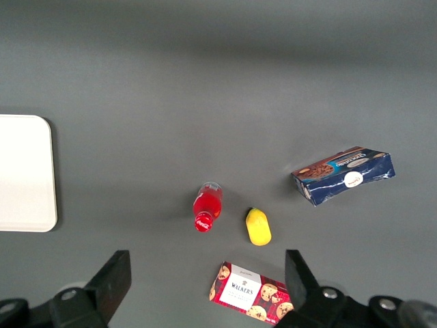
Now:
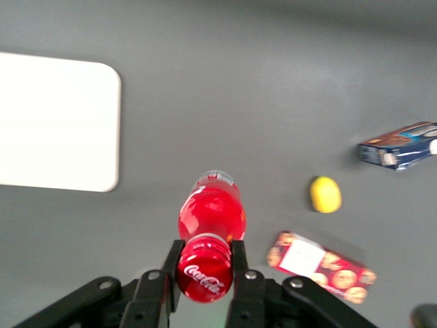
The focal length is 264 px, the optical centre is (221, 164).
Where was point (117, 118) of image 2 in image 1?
[51, 163]
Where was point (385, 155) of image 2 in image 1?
[304, 189]
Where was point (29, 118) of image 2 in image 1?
out of view
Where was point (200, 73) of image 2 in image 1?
[124, 116]
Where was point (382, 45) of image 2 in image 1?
[305, 73]
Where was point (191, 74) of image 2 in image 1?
[116, 117]
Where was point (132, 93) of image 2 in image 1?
[63, 139]
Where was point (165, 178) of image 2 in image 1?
[102, 216]
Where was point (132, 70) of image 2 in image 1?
[61, 117]
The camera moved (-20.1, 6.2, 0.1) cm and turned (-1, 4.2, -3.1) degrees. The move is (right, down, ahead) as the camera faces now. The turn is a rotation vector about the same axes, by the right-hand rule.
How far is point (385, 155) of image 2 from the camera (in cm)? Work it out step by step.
Match in image 1: (304, 189)
Lens distortion: small
Without the rotation = (304, 189) rotated by (1, -4.2, 3.1) degrees = (282, 188)
Shift in x = 282 − 385 = -103 px
Pixels from centre = 282 − 221 = 61 px
Depth = (focal length × move right − pixels from centre × move ahead) ÷ shift = (264 × (-20.1) − 61 × 0.1) ÷ (-103) = (-5306.4 − 6.1) ÷ (-103) = -5312.5 ÷ (-103) = 51.6 cm
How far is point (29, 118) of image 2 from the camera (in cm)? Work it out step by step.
Match in image 1: out of view, so can't triangulate
Depth ≈ 53.7 cm
